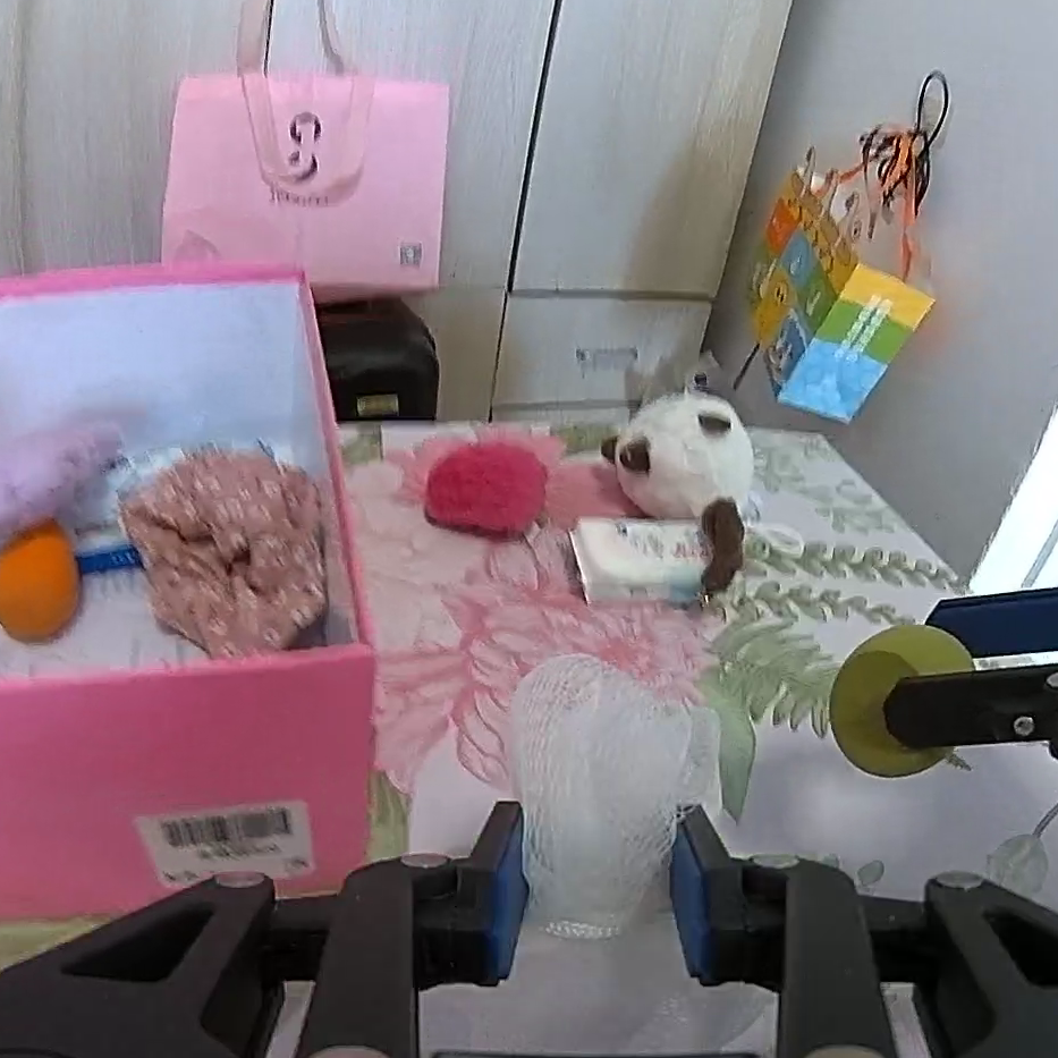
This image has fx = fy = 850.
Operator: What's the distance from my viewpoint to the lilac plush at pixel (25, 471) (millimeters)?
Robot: About 276 millimeters from the camera.
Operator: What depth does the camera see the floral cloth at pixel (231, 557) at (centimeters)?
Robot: I'd estimate 31.0 centimeters.
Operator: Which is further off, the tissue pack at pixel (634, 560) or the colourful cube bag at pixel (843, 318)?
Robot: The colourful cube bag lies farther out.
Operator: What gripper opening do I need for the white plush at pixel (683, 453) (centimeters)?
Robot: Somewhere near 7.5 centimeters.
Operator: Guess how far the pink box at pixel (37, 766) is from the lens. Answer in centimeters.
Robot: Depth: 17.6 centimeters.
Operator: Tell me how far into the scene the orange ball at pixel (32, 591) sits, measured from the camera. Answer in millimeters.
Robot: Looks like 287 millimeters.
